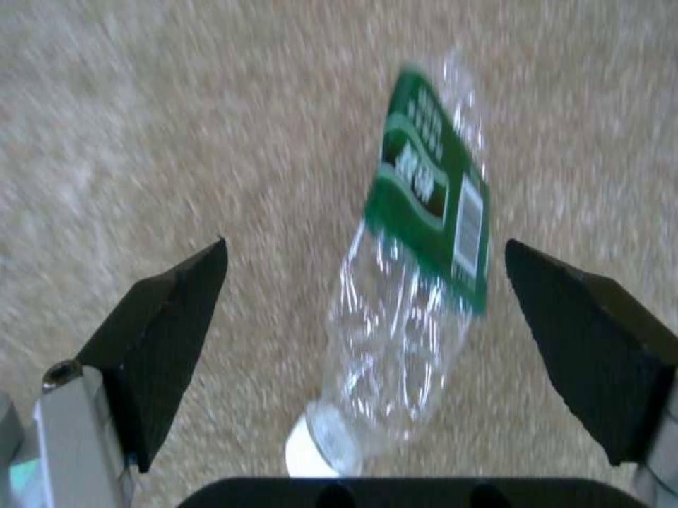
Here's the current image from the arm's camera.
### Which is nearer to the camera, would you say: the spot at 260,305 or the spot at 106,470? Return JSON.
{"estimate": "spot at 106,470"}

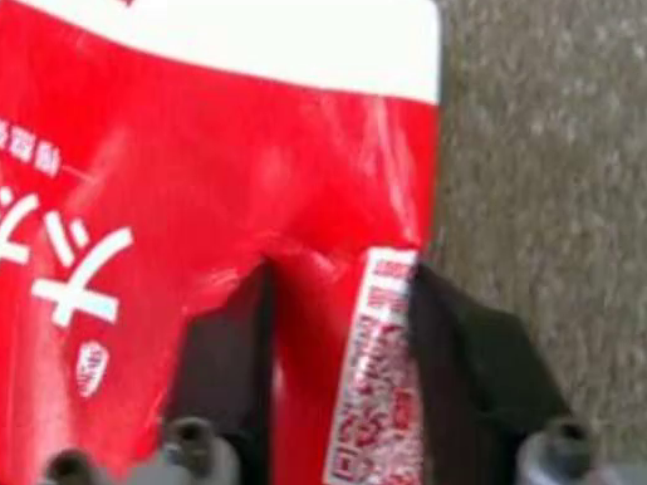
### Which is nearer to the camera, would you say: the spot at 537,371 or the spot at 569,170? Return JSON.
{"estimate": "spot at 537,371"}

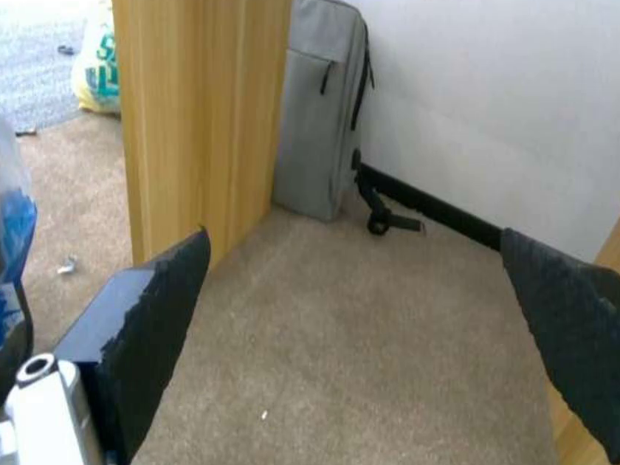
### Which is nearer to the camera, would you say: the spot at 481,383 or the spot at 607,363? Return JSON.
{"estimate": "spot at 607,363"}

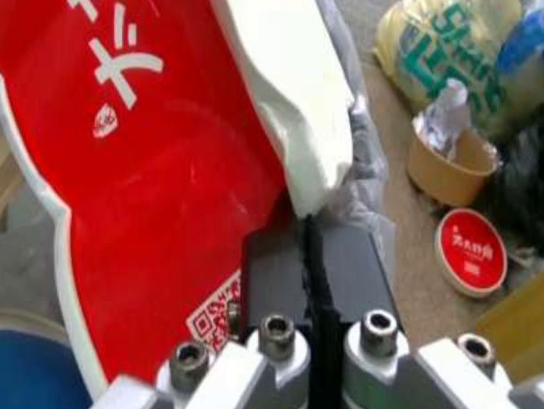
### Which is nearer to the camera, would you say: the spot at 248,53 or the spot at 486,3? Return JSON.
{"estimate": "spot at 248,53"}

